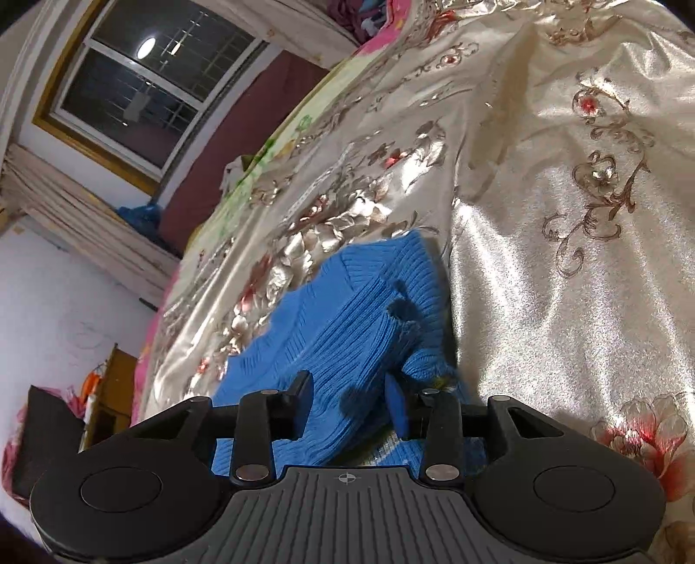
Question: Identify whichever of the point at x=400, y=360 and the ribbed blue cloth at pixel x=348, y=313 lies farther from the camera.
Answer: The ribbed blue cloth at pixel x=348, y=313

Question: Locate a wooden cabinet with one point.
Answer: x=109, y=391

